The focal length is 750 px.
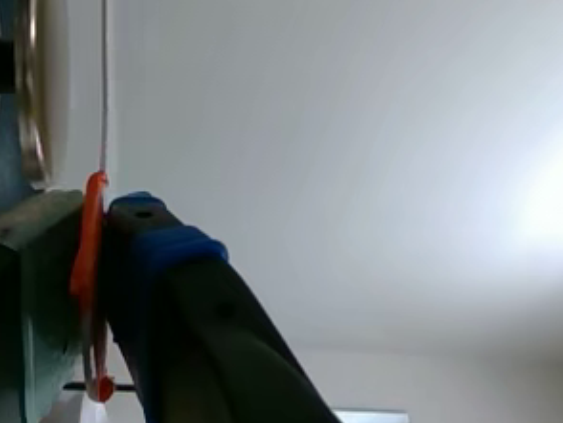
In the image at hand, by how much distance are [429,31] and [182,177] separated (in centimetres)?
63.6

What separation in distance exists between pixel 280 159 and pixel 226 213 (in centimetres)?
25.8

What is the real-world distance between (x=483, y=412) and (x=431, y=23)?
66.46 inches

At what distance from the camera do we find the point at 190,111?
4.815ft

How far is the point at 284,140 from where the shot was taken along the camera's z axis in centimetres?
156.3

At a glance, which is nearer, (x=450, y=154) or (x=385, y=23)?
(x=385, y=23)

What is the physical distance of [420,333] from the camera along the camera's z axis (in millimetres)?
2486

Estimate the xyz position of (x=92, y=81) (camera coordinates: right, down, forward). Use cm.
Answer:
(-35.8, -24.7, 138.6)

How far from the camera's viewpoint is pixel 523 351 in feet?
8.610

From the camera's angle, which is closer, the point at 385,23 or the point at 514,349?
the point at 385,23

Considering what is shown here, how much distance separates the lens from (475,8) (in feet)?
4.140

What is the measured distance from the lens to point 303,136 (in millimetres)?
1552

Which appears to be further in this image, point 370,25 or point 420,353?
point 420,353

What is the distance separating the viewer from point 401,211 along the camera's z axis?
1816mm

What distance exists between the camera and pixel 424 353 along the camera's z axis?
263.0cm

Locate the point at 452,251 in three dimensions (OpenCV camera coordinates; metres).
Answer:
(0.428, 0.102, 1.996)

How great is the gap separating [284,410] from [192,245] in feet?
0.118
